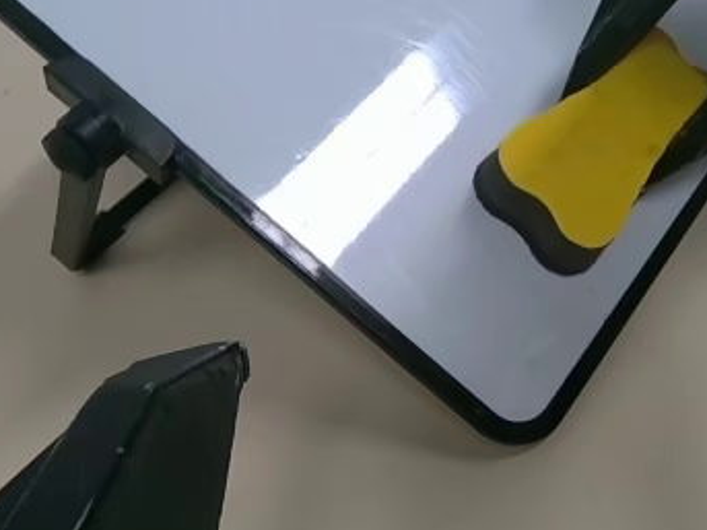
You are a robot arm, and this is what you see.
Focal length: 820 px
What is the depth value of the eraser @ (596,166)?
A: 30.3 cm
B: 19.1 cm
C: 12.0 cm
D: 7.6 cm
B: 19.1 cm
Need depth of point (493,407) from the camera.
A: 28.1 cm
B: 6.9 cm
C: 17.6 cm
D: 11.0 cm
C: 17.6 cm
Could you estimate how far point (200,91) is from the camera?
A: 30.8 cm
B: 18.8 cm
B: 18.8 cm
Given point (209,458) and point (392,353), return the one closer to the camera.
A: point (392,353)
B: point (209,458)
B: point (209,458)
